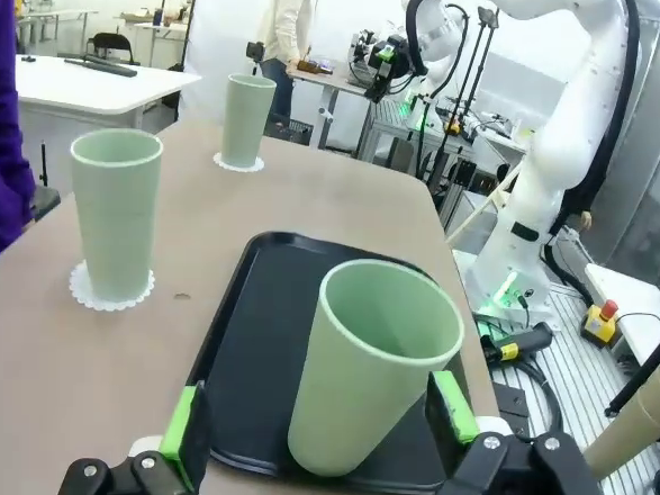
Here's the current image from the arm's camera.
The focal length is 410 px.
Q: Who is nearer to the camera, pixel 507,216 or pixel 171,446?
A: That would be pixel 171,446.
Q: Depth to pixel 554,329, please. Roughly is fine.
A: Its depth is about 81 cm.
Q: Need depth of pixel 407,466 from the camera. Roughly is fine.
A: Estimated at 30 cm.
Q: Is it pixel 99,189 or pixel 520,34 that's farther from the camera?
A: Pixel 520,34 lies farther out.
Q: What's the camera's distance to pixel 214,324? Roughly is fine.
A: Looks like 37 cm.
